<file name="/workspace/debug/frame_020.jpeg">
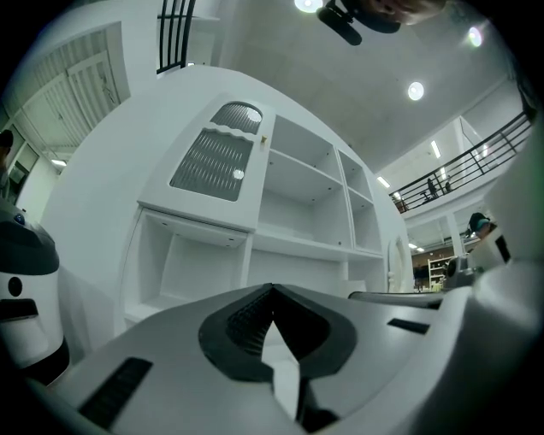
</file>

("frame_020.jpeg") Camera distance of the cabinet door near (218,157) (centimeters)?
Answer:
Approximately 34.6 cm
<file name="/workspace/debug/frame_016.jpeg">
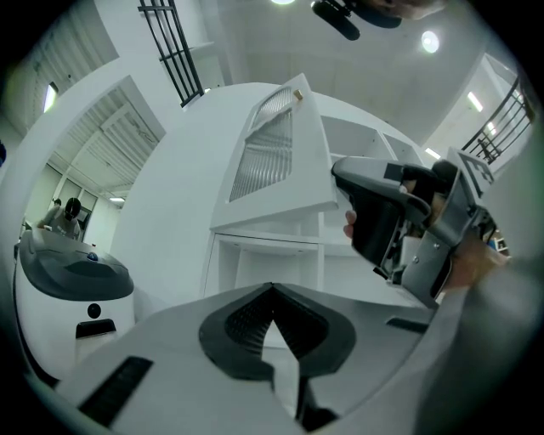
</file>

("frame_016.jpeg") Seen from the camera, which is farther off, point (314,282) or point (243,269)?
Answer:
Point (243,269)
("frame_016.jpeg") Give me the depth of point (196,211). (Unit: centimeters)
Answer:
Approximately 66.0 cm
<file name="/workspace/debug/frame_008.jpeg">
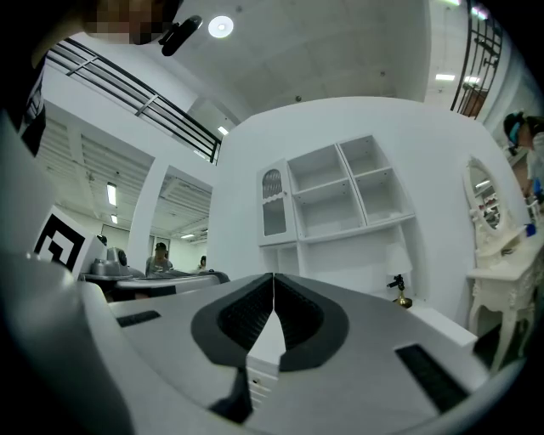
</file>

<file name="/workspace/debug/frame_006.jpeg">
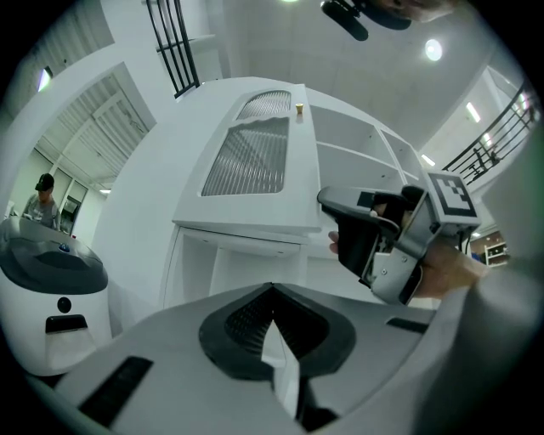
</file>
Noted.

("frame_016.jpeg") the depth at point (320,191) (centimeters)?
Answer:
Approximately 14.1 cm
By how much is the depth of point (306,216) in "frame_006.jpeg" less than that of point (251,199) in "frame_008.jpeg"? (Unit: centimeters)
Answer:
127.7 cm
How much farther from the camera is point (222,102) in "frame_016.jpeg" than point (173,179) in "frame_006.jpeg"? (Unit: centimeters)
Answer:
59.8 cm
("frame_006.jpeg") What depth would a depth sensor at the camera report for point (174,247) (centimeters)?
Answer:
Approximately 23.8 cm
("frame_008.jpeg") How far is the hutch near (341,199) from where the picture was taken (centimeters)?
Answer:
Approximately 90.3 cm
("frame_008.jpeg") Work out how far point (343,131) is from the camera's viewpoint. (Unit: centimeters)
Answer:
Approximately 103.5 cm
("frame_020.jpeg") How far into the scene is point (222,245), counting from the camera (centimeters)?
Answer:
Approximately 46.6 cm
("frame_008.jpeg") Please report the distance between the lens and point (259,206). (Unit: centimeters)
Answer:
Approximately 97.6 cm
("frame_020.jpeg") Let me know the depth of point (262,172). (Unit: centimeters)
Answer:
Approximately 37.5 cm
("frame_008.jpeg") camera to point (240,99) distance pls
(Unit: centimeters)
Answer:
Approximately 303.8 cm
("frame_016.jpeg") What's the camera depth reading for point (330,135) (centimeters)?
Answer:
Approximately 59.7 cm
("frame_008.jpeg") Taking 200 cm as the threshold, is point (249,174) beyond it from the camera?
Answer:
Nope
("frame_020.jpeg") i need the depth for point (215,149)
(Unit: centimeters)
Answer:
Approximately 35.2 cm
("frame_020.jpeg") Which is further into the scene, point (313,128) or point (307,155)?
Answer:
Point (313,128)
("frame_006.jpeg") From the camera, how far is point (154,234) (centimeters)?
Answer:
Approximately 51.5 cm
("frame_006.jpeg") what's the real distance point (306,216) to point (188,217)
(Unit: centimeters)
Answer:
Approximately 22.2 cm
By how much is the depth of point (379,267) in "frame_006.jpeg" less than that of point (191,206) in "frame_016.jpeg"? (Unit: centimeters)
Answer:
57.9 cm
